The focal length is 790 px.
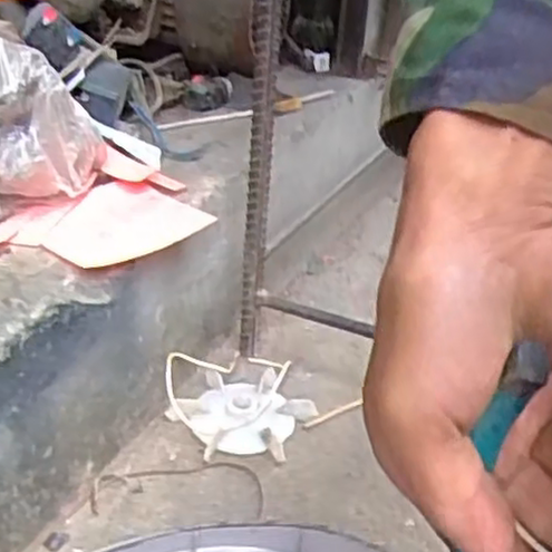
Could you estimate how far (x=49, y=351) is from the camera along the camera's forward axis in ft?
1.82

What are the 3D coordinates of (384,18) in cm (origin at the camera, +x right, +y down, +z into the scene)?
(15.1, -35.8, 109.0)

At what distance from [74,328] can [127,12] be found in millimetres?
533

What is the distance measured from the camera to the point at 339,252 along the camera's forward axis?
1.03m

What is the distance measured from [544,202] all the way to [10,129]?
18.15 inches

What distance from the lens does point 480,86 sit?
0.883 ft

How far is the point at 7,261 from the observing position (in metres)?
0.59

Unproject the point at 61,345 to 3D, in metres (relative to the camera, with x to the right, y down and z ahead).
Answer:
(-0.153, 0.049, 0.566)

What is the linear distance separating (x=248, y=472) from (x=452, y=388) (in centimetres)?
46.0

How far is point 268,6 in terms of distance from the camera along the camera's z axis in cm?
65.1

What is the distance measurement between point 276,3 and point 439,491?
50.4cm

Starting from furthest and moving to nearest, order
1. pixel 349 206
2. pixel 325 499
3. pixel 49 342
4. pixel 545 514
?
pixel 349 206 → pixel 325 499 → pixel 49 342 → pixel 545 514

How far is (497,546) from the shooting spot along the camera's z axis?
24.4cm

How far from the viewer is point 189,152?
80.8 centimetres

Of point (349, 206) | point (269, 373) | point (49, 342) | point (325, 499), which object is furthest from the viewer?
point (349, 206)

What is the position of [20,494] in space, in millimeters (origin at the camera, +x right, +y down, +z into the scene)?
(-179, 153, 557)

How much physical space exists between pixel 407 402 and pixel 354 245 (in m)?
0.83

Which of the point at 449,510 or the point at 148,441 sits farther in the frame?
the point at 148,441

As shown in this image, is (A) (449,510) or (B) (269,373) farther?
(B) (269,373)

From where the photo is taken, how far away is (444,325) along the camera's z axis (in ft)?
0.78

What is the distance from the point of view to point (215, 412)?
2.365ft

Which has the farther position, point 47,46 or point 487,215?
point 47,46

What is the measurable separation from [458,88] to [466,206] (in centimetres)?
4.6
